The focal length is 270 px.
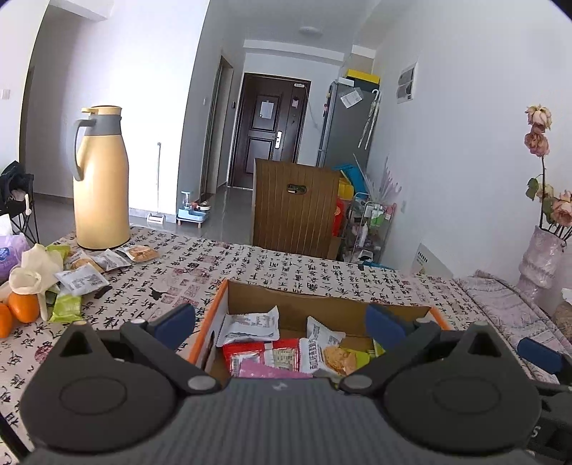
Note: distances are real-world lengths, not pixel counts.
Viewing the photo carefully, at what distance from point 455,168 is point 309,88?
3.666 m

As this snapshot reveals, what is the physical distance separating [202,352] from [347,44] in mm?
4280

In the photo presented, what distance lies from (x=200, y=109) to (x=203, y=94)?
0.189 meters

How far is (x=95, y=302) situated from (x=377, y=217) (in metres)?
1.860

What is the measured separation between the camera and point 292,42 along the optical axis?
345.3 cm

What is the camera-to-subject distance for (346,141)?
2.787 meters

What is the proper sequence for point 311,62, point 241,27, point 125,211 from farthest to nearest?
point 311,62, point 241,27, point 125,211

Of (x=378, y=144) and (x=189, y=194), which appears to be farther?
(x=189, y=194)

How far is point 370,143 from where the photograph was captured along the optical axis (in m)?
2.772

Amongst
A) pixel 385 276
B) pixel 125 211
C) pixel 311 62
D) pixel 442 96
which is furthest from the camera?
pixel 311 62

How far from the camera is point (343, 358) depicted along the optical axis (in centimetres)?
29.8

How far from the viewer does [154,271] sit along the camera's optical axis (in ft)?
1.530

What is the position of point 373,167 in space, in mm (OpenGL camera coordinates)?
(968, 758, -2624)

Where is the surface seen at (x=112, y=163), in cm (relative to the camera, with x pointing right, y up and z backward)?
(-34.8, 15.7, -45.8)

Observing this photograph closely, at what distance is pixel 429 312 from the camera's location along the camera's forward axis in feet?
1.197

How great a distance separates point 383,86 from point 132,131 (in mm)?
2754

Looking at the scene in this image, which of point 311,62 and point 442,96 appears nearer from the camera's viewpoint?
point 442,96

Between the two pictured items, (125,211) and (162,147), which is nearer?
(125,211)

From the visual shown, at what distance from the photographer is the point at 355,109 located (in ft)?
8.675

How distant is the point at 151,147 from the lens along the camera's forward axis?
2413mm

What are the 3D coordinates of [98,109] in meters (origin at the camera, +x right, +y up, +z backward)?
(-0.375, 0.265, -0.406)

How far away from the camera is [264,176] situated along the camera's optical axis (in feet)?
3.577

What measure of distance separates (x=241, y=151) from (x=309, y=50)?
84.47 inches
